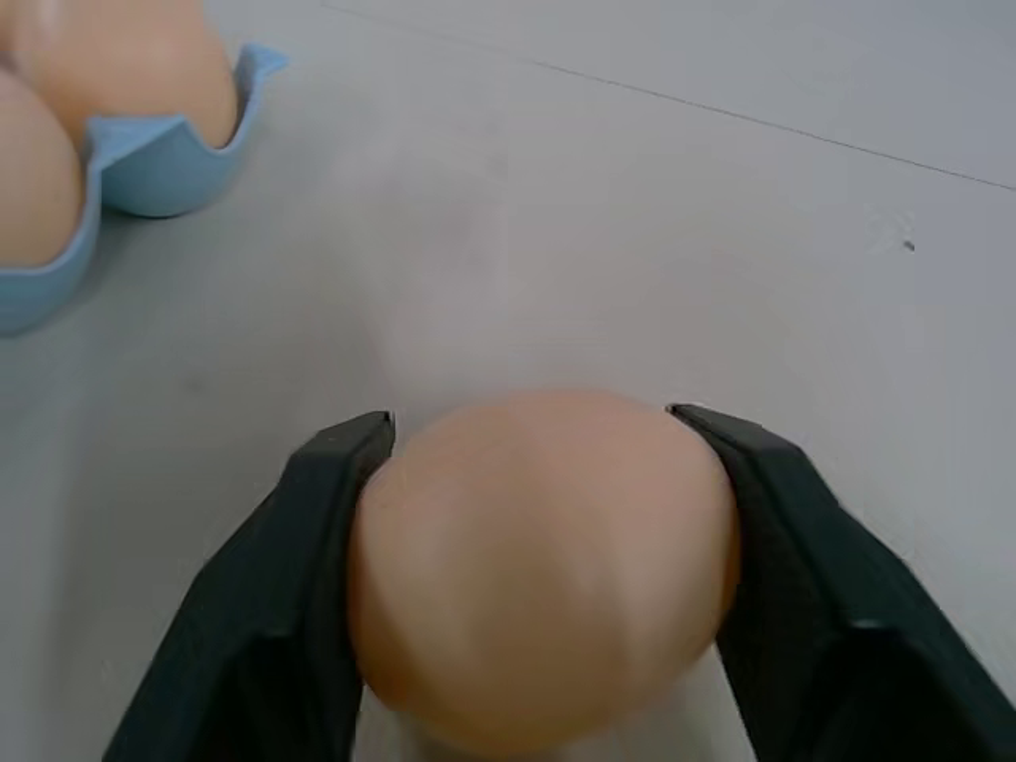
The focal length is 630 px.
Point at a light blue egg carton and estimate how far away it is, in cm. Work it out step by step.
Position in the image: (181, 181)
Edge pixels: (89, 119), (158, 217)
Apparent size = √((158 − 89)² + (217 − 119)²) = 120 px
Real size ≈ 2.4 cm
Depth = focal length × real size / apparent size = 630 × 2.4 / 120 = 12.6 cm
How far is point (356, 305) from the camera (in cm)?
13.8
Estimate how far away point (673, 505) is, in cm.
6.9
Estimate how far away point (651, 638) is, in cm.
6.5
